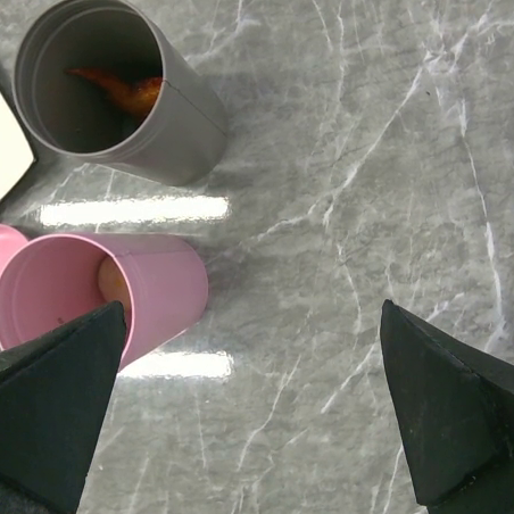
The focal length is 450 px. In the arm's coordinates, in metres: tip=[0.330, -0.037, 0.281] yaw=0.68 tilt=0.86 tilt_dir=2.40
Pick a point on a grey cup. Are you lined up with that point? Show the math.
Grey cup: at (177, 129)
Going straight down, the gripper lands at: (314, 268)
Gap right in the image ~ -0.086 m
Gap up in the image ~ 0.103 m
Image right, in the arm's axes = (cos(yaw), sin(yaw)) = (cos(0.68), sin(0.68)) = (0.778, 0.629)
Image up, in the arm's axes = (-sin(yaw), cos(yaw)) = (-0.629, 0.778)
Move = gap right * image right + gap up * image up = -0.086 * (0.778, 0.629) + 0.103 * (-0.629, 0.778) = (-0.132, 0.026) m
Goal = tip + move = (0.330, -0.037) + (-0.132, 0.026) = (0.198, -0.011) m
Distance to move = sqrt((-0.132)**2 + 0.026**2) = 0.135 m
Lined up (within 0.02 m)? 0.135 >= 0.02, so no
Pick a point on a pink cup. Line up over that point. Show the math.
Pink cup: at (172, 288)
Going straight down, the gripper lands at: (314, 268)
Gap right in the image ~ -0.100 m
Gap up in the image ~ -0.011 m
Image right, in the arm's axes = (cos(yaw), sin(yaw)) = (cos(0.68), sin(0.68)) = (0.778, 0.629)
Image up, in the arm's axes = (-sin(yaw), cos(yaw)) = (-0.629, 0.778)
Move = gap right * image right + gap up * image up = -0.100 * (0.778, 0.629) + (-0.011) * (-0.629, 0.778) = (-0.071, -0.071) m
Goal = tip + move = (0.330, -0.037) + (-0.071, -0.071) = (0.259, -0.108) m
Distance to move = sqrt((-0.071)**2 + (-0.071)**2) = 0.100 m
Lined up to begin with (within 0.02 m)? 0.100 >= 0.02, so no
